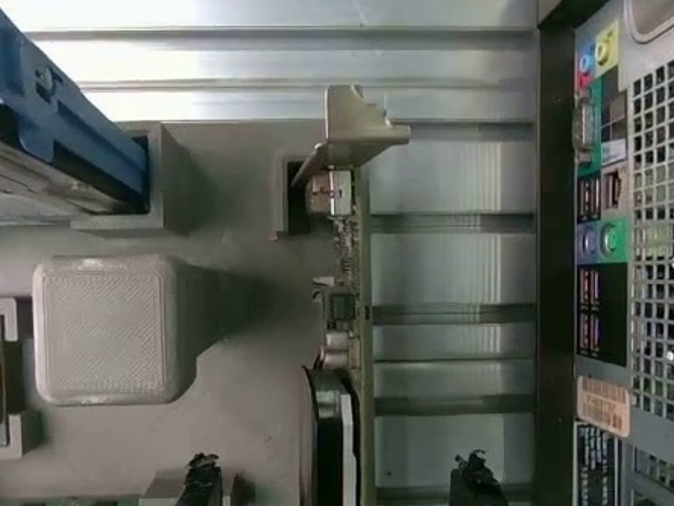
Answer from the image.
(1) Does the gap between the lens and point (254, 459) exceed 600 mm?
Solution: no
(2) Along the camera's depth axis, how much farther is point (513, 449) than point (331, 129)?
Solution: 127 mm
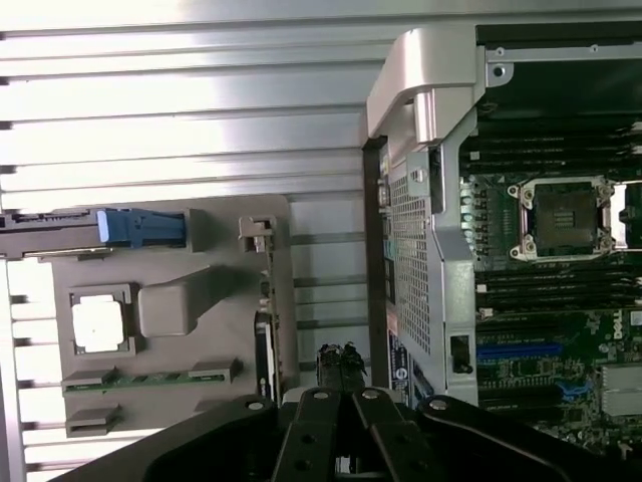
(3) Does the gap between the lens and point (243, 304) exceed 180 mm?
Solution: yes
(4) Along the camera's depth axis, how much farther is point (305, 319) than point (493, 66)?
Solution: 170 mm
